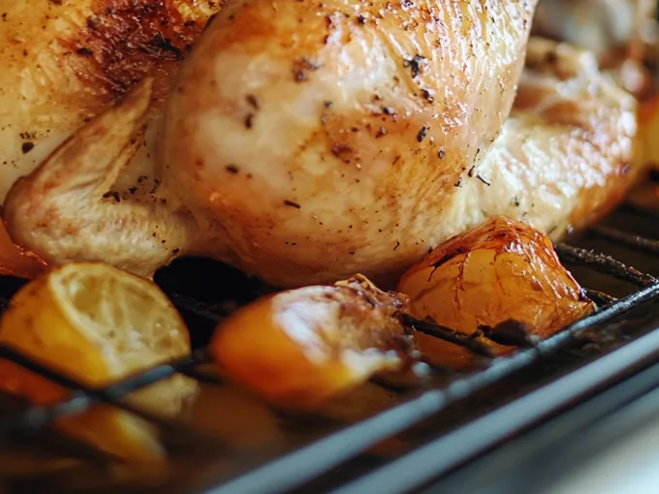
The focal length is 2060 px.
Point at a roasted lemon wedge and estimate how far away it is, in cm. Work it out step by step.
Location: (96, 351)
Edges: (28, 284), (164, 458)
Span in pixels = √((164 - 28)² + (458 - 284)²) = 221 px
True span ≈ 5.8 cm
Depth = focal length · true span / span in pixels = 2060 · 5.8 / 221 = 54.1 cm
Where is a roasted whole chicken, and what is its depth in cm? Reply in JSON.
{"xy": [230, 74], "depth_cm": 55.2}
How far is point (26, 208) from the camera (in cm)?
55.5
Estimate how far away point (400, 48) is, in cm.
57.1
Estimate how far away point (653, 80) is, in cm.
77.1
